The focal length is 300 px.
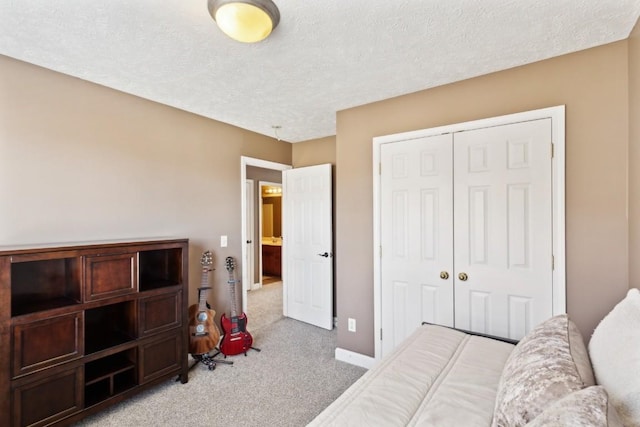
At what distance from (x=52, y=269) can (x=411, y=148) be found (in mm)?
2816

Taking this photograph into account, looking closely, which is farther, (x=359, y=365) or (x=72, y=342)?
(x=359, y=365)

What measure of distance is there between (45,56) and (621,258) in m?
3.80

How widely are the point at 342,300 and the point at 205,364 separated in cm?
139

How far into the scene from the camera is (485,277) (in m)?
2.24

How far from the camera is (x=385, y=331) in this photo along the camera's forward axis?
2688 mm

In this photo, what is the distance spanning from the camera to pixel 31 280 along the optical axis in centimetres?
202

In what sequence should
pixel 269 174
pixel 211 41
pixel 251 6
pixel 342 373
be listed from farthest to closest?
pixel 269 174 → pixel 342 373 → pixel 211 41 → pixel 251 6

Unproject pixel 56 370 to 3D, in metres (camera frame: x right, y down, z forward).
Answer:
(-1.61, 0.96, 1.86)

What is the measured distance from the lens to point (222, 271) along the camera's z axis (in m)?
3.35

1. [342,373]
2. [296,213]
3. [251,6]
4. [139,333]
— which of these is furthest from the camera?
[296,213]

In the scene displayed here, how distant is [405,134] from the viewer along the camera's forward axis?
257 centimetres

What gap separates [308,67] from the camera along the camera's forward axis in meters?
2.10

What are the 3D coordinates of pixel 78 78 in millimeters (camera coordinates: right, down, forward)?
(-1812, -1013, 2273)

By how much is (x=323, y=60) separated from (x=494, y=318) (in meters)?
2.18

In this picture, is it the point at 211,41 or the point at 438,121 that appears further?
the point at 438,121

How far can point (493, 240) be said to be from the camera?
2203 millimetres

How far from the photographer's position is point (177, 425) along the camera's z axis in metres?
2.02

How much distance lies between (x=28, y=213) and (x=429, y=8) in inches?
109

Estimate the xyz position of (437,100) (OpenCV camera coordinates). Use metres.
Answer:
(0.95, -0.91, 2.45)

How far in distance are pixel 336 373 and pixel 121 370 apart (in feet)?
5.50

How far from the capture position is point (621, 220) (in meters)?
1.81

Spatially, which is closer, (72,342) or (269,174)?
(72,342)
